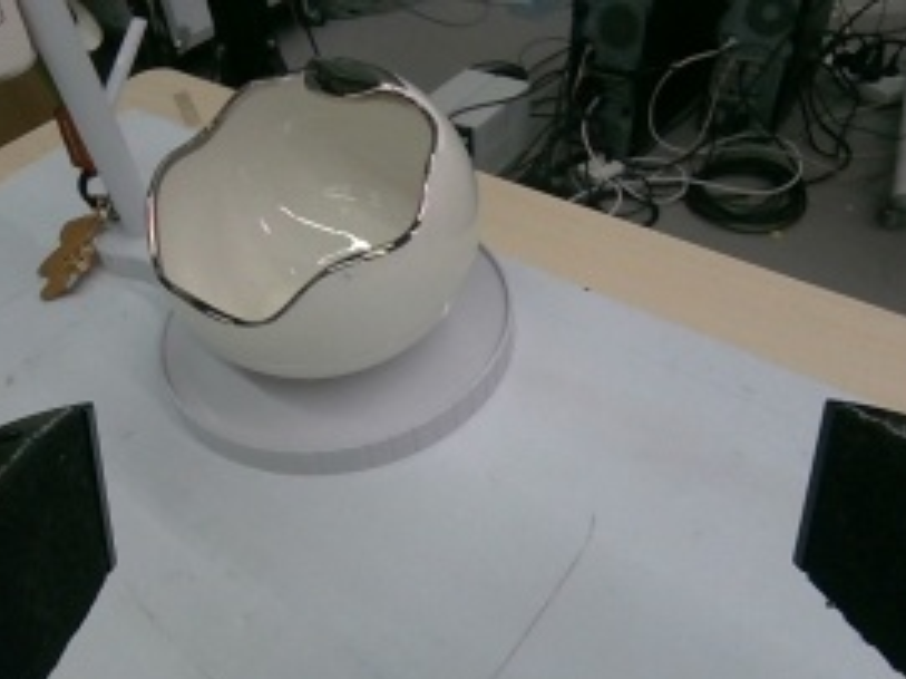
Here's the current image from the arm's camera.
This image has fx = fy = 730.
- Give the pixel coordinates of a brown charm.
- 68,255
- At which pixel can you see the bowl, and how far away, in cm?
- 312,229, 34.1 cm
